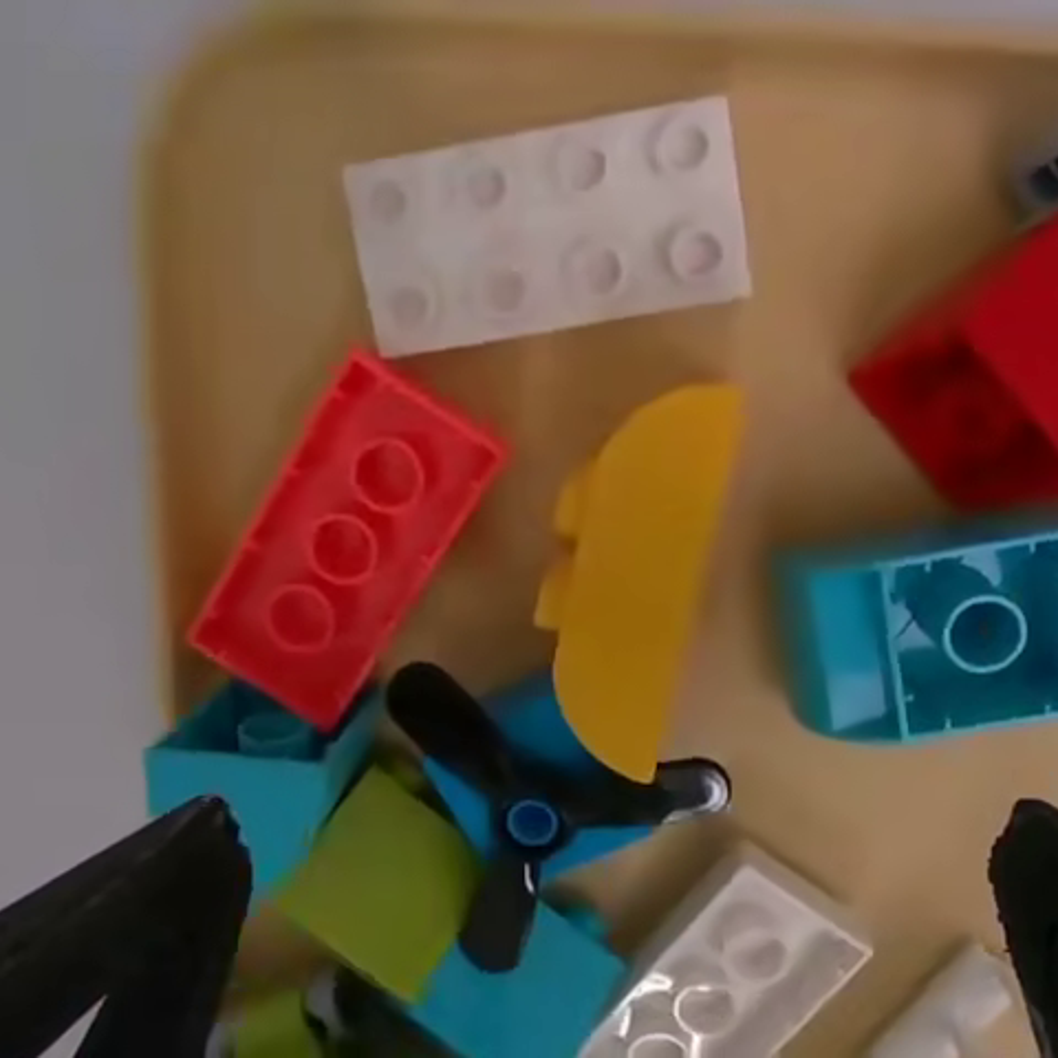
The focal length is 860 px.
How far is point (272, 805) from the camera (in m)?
0.15
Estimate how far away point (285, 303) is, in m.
0.16
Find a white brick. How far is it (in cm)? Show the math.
Position in the image: (549, 221)
Edges: (360, 266), (739, 195)
Apparent size = sqrt((739 - 360)^2 + (266 - 195)^2) = 386 px
True size: about 6.6 cm
Depth = focal length * true size / apparent size = 860 * 6.6 / 386 = 14.7 cm
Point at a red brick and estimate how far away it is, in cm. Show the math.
Position in the image: (342, 541)
Edges: (269, 492), (421, 589)
Apparent size = sqrt((421 - 269)^2 + (589 - 492)^2) = 180 px
True size: about 3.3 cm
Depth = focal length * true size / apparent size = 860 * 3.3 / 180 = 15.8 cm
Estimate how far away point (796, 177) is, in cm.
14.7
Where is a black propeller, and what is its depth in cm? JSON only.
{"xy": [527, 827], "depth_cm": 15.2}
